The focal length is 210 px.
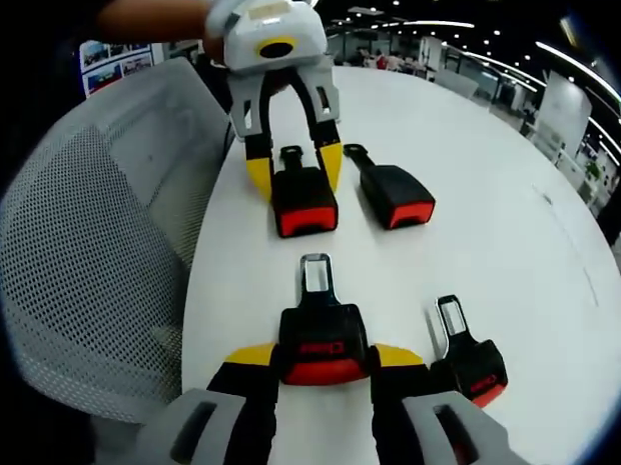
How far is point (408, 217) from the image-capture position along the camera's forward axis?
0.17 metres

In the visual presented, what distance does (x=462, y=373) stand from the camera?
0.261ft

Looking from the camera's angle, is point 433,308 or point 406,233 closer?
point 433,308

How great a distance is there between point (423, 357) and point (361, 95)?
0.64m

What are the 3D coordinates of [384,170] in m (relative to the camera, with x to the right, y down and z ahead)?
(0.074, -0.064, 0.200)

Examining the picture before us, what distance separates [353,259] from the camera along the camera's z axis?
16.9 cm

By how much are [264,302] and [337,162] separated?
14.0cm

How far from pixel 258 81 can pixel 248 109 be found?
0.03 m

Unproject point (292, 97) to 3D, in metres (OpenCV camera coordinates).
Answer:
(-0.050, -0.369, 0.494)

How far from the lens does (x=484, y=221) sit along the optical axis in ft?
0.64

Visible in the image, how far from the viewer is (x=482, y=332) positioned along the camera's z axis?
0.385 feet

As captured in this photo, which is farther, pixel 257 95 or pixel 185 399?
pixel 257 95

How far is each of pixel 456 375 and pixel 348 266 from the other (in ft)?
0.38

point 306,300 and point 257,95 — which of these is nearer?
point 306,300

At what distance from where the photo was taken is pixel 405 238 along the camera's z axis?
0.594 feet

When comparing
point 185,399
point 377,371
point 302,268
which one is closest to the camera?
point 185,399

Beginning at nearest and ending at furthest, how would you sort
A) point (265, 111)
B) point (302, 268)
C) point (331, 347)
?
point (331, 347), point (302, 268), point (265, 111)

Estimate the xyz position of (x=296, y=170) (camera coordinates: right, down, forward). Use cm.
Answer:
(-1.4, -6.2, 20.7)

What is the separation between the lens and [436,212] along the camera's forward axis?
0.20m

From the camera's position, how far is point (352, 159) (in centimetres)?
26.4

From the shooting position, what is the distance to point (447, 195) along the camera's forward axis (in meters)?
0.22

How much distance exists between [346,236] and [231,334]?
0.12m

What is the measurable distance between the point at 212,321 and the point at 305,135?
0.962ft
